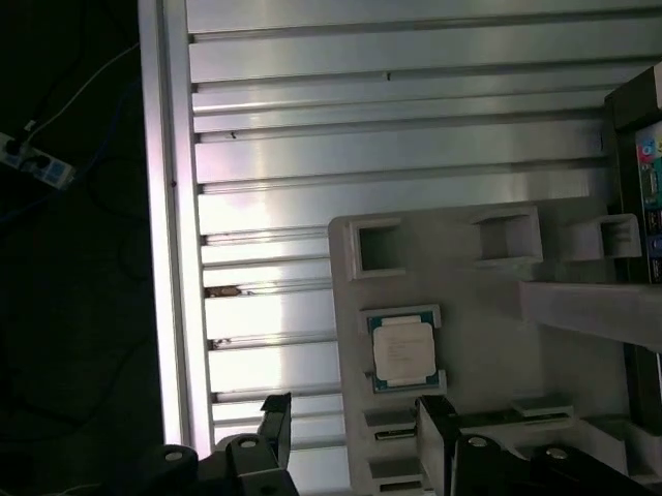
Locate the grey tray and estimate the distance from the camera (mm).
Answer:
(472, 300), 307 mm

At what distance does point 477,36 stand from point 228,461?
1.127ft

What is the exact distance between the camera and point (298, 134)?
317 mm

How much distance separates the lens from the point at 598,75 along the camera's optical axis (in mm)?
322

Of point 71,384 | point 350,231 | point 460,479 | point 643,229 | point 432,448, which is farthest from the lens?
point 71,384

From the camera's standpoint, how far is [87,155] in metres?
1.119

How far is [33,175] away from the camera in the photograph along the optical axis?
108.4 centimetres

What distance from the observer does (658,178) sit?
0.285 metres

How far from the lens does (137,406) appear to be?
1102 mm

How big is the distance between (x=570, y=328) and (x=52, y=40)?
143.6 centimetres

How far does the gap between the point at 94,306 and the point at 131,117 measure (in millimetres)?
531

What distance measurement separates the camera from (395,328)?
29.1 centimetres

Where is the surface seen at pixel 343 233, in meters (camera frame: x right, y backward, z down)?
(0.010, -0.306, -0.015)

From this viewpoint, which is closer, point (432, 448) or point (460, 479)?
point (460, 479)

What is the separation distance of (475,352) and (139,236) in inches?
40.70

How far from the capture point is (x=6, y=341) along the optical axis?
3.573 feet

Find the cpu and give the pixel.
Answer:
(403, 350)

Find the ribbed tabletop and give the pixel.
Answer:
(393, 94)

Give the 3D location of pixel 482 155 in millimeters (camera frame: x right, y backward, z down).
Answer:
(118, -318, -76)

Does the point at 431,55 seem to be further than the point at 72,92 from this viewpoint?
No
